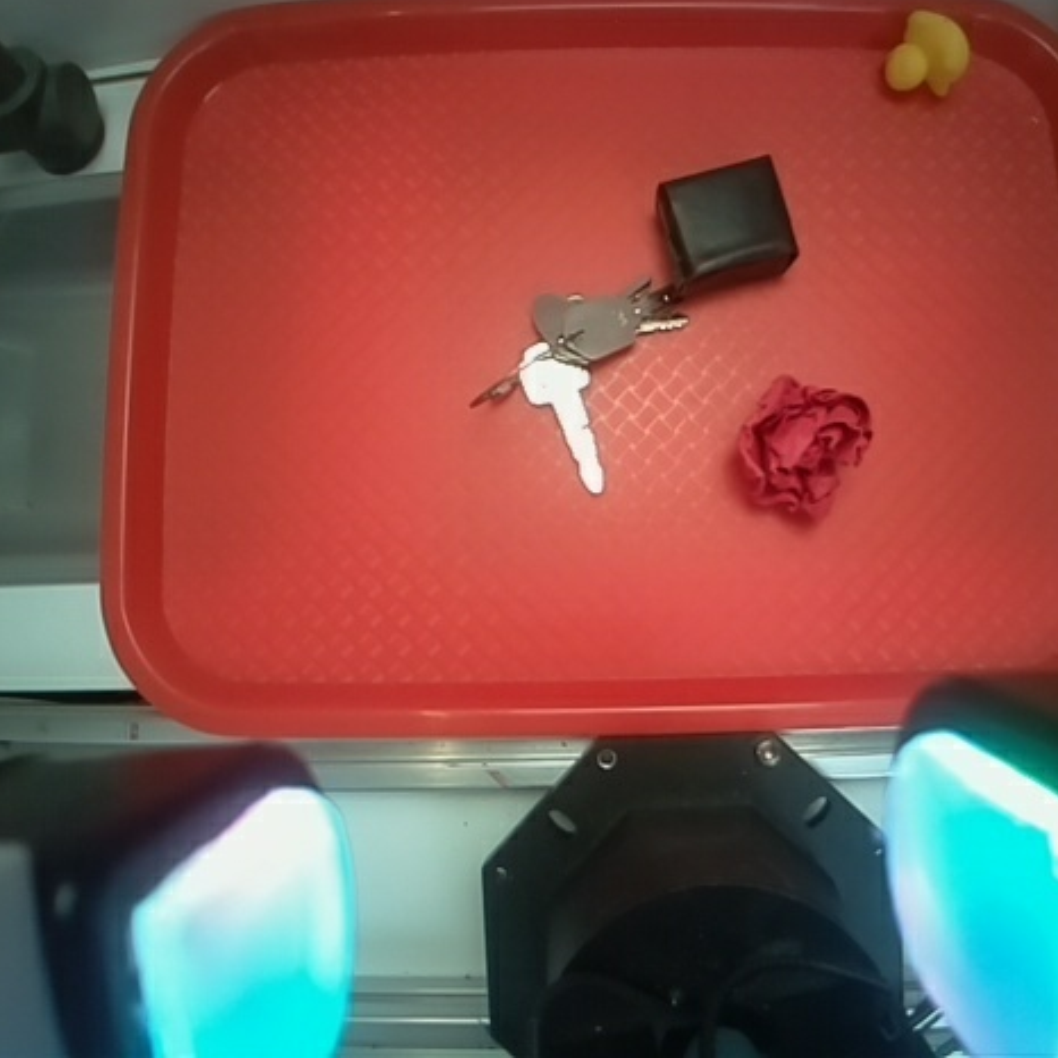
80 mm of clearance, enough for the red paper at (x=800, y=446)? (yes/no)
yes

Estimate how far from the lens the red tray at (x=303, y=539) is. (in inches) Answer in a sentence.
The distance between the lens and the red tray at (x=303, y=539) is 11.6 in.

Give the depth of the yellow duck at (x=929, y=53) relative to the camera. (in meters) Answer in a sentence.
The z-distance from the camera to the yellow duck at (x=929, y=53) is 0.304 m.

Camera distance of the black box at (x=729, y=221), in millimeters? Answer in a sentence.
The z-distance from the camera to the black box at (x=729, y=221) is 289 mm.

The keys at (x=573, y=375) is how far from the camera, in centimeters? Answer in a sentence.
Relative to the camera, the keys at (x=573, y=375) sits at a depth of 30.0 cm.

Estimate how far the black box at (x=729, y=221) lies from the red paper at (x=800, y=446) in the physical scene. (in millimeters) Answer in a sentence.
Measured point to point, the red paper at (x=800, y=446) and the black box at (x=729, y=221) are 99 mm apart.

